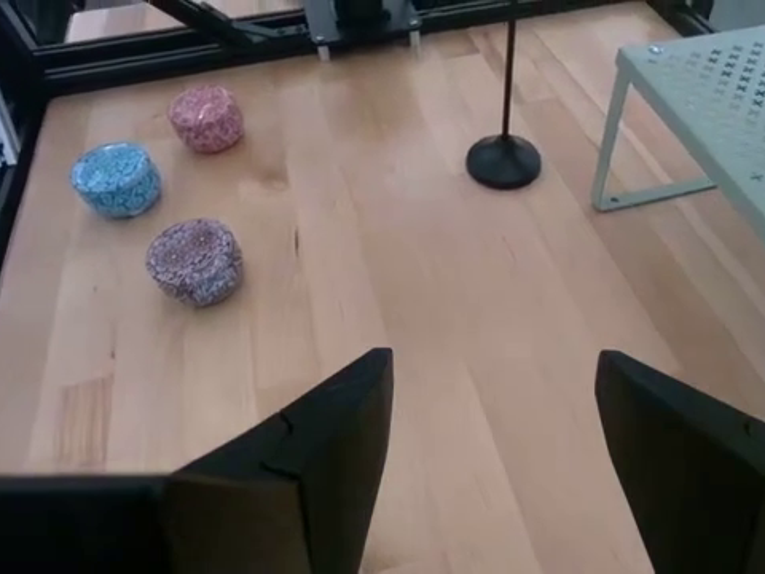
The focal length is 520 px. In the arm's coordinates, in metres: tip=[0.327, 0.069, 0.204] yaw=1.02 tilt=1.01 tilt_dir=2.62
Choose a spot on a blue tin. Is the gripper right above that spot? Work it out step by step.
Blue tin: pixel (115, 177)
Spot straight below the gripper: (486, 559)
Error right in the image ~ -0.294 m
Error up in the image ~ 0.270 m
Image right, in the arm's axes = (cos(yaw), sin(yaw)) = (cos(1.02), sin(1.02)) = (0.523, 0.852)
Image up, in the arm's axes = (-sin(yaw), cos(yaw)) = (-0.852, 0.523)
Move = error right * image right + error up * image up = -0.294 * (0.523, 0.852) + 0.270 * (-0.852, 0.523) = (-0.384, -0.109) m
Goal = tip + move = (0.327, 0.069) + (-0.384, -0.109) = (-0.057, -0.040) m
Distance to move = sqrt((-0.384)**2 + (-0.109)**2) = 0.399 m
Lined up (within 0.02 m)? 0.399 >= 0.02, so no
